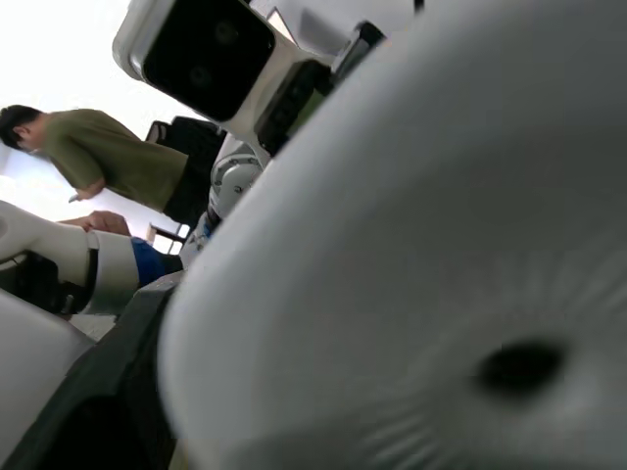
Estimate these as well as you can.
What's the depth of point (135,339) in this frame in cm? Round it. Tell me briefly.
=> Maybe 7 cm.
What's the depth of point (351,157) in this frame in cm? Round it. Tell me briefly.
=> Estimated at 5 cm.
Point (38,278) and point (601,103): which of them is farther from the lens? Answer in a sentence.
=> It would be point (38,278).
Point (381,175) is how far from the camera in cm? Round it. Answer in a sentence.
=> The camera is 5 cm from point (381,175).
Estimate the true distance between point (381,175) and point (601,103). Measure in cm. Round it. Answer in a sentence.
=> I get 3 cm.
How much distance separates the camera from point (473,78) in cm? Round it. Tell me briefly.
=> Looks like 5 cm.
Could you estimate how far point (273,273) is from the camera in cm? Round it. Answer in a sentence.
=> I'd say 6 cm.
